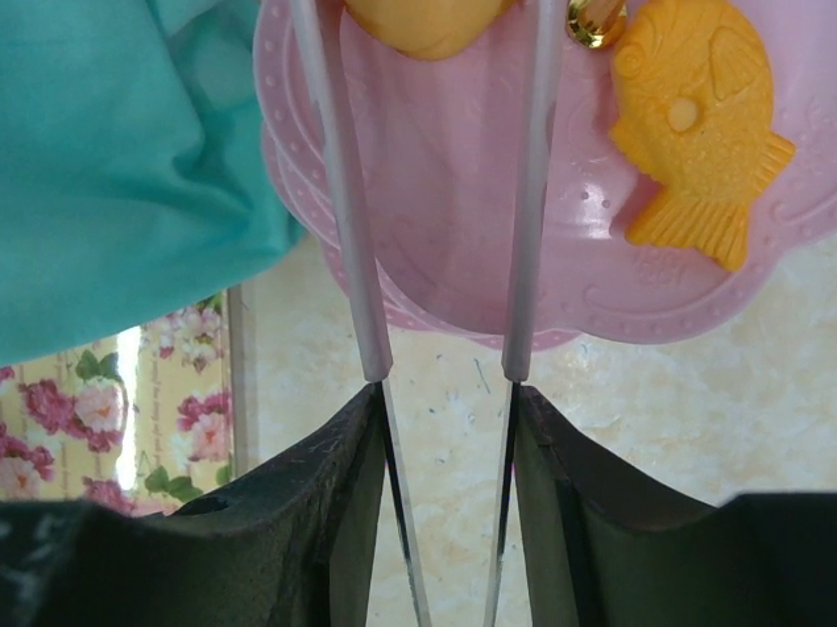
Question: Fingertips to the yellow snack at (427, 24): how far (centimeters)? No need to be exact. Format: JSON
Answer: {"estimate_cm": 9}

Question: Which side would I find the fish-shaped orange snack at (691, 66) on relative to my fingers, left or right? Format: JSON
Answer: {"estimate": "right"}

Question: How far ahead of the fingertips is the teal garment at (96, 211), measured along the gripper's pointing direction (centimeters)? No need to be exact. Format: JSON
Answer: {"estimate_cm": 11}

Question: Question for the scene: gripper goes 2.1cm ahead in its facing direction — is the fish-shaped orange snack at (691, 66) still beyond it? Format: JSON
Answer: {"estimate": true}

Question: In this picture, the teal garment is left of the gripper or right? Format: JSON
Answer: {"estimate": "left"}

